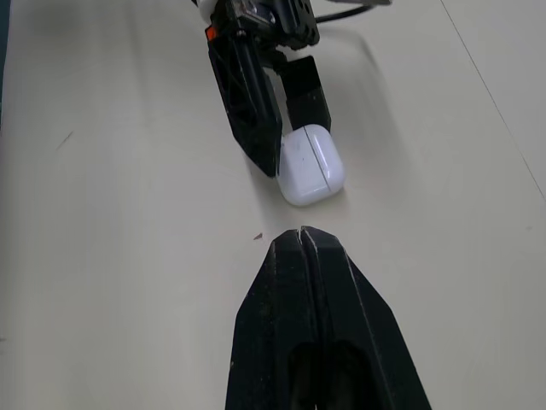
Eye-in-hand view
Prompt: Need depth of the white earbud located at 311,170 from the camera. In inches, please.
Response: 8.6 in

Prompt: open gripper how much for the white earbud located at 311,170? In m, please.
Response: 0.043 m

